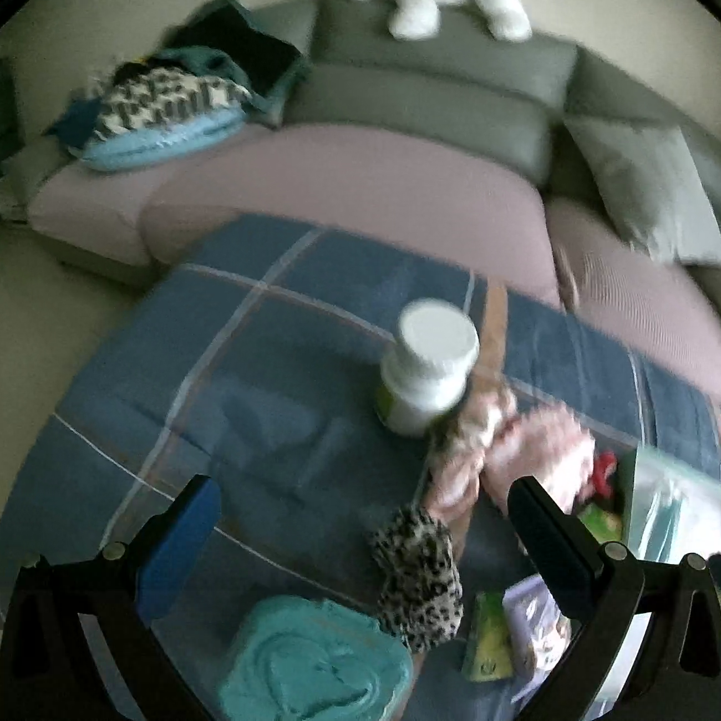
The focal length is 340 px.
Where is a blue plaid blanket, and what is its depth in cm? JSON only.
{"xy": [241, 374], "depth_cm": 26.5}
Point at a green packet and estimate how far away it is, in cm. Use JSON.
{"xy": [488, 654], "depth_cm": 15.1}
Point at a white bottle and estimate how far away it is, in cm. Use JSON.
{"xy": [429, 359], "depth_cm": 18.4}
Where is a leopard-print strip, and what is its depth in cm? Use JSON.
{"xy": [420, 602], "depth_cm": 16.0}
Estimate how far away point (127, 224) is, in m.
0.534
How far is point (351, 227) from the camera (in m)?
0.420
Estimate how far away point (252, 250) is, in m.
0.356
